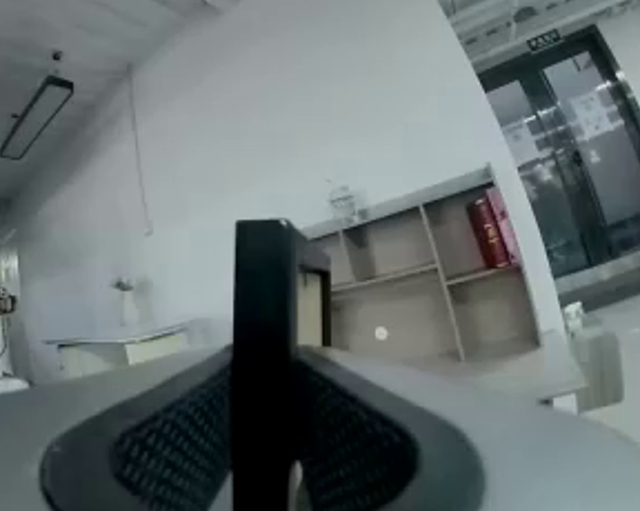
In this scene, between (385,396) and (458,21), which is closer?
(385,396)

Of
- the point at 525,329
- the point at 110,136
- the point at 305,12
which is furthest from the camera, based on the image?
the point at 110,136

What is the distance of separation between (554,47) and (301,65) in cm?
318.6

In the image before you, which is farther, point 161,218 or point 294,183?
point 161,218

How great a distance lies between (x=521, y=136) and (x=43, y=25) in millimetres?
4281

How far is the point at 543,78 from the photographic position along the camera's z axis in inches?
117.02

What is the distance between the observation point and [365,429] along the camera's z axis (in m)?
0.086

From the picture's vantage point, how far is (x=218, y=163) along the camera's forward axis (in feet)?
5.493

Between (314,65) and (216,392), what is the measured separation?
1.576m

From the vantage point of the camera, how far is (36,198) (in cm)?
293.6

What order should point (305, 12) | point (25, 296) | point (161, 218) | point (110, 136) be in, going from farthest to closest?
point (25, 296)
point (110, 136)
point (161, 218)
point (305, 12)

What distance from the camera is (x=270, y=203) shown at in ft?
5.092

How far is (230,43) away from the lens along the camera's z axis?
5.220 ft

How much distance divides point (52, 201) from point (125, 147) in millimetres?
1473

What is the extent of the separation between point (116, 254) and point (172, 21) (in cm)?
171.8

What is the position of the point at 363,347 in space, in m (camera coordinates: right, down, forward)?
(0.181, 0.382, 1.410)

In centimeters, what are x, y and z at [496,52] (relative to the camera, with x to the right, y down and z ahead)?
(186.0, -195.0, 285.0)

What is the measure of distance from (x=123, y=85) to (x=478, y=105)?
243.8 centimetres

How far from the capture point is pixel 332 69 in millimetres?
1350

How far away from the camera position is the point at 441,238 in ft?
4.055

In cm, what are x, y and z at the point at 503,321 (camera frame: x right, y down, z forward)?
(65.4, 24.8, 117.1)

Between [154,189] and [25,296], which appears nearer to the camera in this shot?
[154,189]

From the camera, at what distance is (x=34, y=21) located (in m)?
1.267
